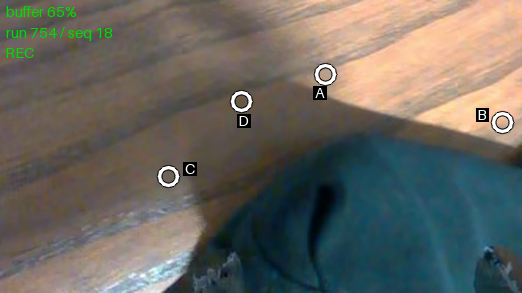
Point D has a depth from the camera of 5.7 inches.
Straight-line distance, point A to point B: 2.9 inches.
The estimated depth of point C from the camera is 5.5 inches.
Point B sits 6.9 inches from the camera.
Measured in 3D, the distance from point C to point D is 1.1 inches.
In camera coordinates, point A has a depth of 6.1 inches.
